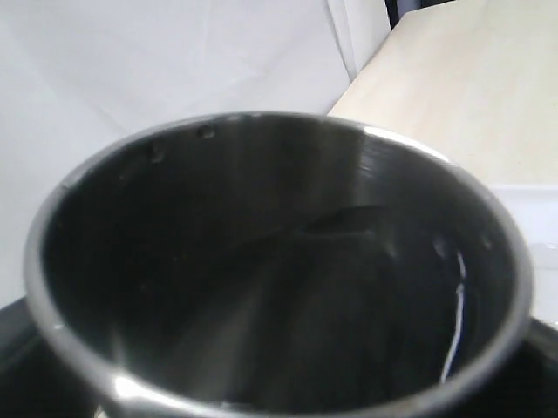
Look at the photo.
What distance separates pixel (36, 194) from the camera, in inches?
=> About 14.8 in.
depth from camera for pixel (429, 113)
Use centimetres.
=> 56.3 cm or so.
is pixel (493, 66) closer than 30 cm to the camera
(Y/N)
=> N
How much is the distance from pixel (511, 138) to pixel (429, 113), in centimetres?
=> They're about 12.6 cm apart.
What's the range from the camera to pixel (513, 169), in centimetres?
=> I'd say 41.8 cm.
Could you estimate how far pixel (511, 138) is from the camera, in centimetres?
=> Estimated at 45.4 cm.
